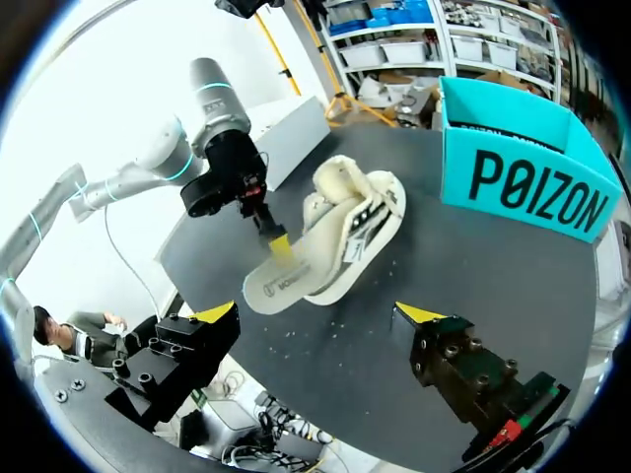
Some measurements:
The camera is separated from the surface at (x=311, y=268) by 26 centimetres.
From the viewpoint of this photo, the surface at (x=300, y=275) is 25 centimetres away.
The range from the camera to the surface at (x=445, y=112) is 23 centimetres.
Between the surface at (x=406, y=73) and the surface at (x=280, y=348), the one that lies farther from the camera is the surface at (x=406, y=73).
